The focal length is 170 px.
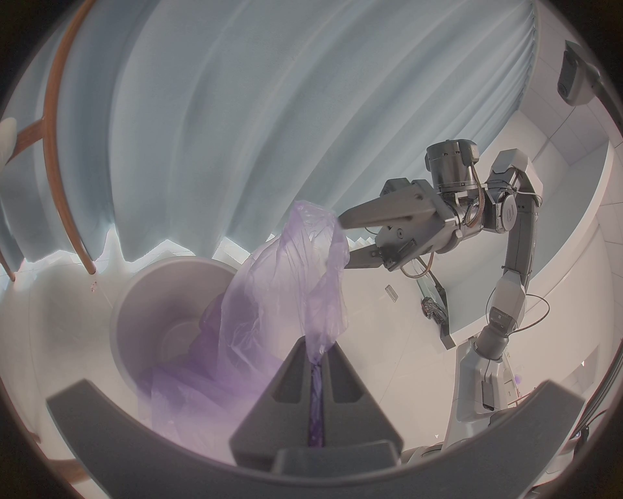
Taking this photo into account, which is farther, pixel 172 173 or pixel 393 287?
pixel 393 287

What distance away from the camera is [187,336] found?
32.6 cm

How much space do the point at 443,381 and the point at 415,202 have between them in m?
1.364

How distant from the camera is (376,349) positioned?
66.3 centimetres

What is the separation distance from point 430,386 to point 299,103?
136.8cm

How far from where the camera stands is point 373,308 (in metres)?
0.853

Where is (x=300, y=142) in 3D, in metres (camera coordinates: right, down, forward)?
(-0.025, -0.255, 0.357)

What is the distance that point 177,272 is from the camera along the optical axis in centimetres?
22.8

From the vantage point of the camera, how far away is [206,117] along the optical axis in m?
0.228

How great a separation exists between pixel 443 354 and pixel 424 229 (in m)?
1.461

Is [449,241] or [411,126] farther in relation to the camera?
[411,126]

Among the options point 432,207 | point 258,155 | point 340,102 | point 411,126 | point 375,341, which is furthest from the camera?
point 375,341

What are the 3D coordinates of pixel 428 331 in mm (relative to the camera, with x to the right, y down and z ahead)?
(872, 605, 1027)

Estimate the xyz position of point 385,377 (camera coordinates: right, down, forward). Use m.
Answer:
(0.319, 0.545, 0.578)

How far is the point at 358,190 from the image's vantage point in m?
0.692

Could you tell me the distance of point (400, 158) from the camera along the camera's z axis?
1.928ft

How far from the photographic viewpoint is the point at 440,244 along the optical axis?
6.25 inches

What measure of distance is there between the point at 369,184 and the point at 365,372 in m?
0.769

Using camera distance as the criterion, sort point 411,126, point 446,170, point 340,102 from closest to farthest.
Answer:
point 446,170 < point 340,102 < point 411,126

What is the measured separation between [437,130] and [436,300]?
4.735 feet

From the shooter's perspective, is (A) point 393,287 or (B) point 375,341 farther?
(A) point 393,287

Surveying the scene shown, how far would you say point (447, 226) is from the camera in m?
0.115
